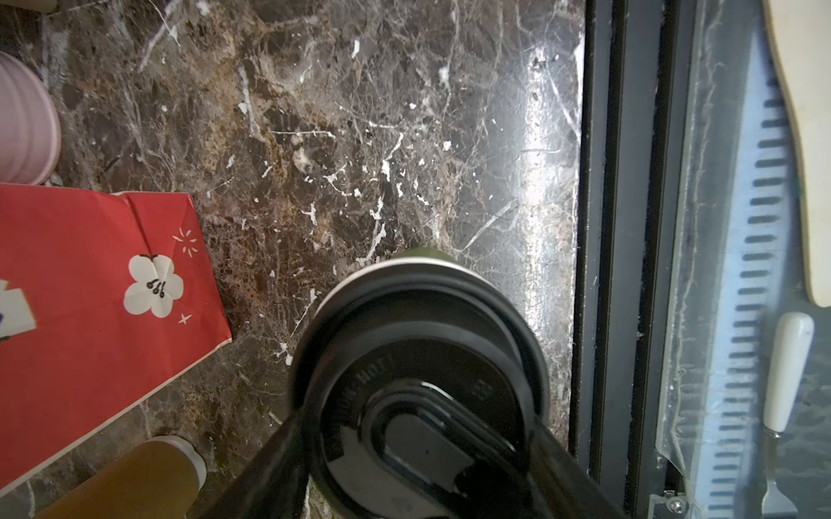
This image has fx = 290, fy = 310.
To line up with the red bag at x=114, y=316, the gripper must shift left.
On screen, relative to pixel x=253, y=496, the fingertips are higher.
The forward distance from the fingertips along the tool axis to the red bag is 5.7 centimetres.
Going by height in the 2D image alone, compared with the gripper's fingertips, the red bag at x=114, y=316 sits higher.
